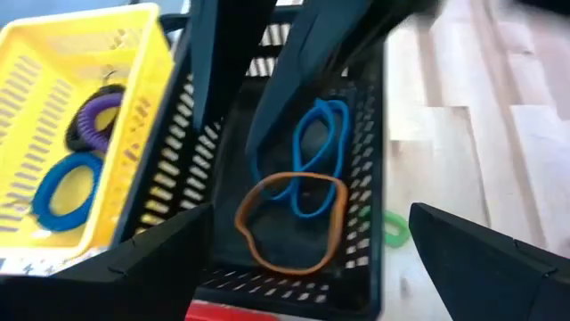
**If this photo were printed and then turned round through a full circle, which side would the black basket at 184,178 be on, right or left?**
Left

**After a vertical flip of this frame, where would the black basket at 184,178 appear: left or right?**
Left

